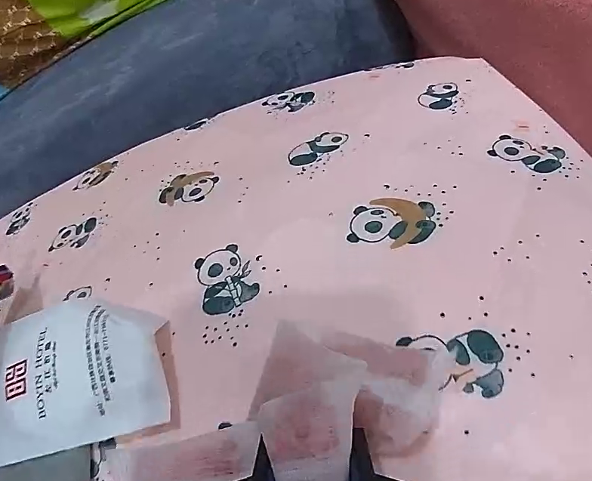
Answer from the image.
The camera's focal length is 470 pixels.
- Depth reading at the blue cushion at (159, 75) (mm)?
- Around 488 millimetres
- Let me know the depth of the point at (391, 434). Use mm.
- Around 126 millimetres
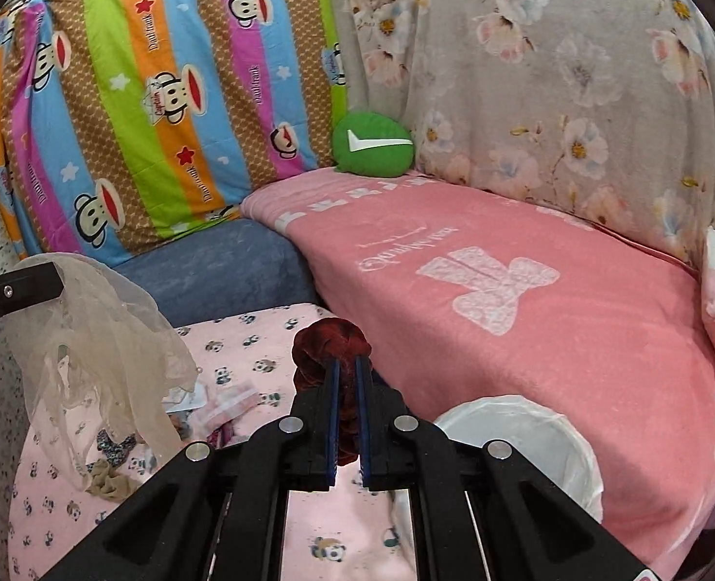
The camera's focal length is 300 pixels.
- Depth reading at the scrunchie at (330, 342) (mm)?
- Around 130 millimetres
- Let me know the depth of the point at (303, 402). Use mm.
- Around 88 millimetres
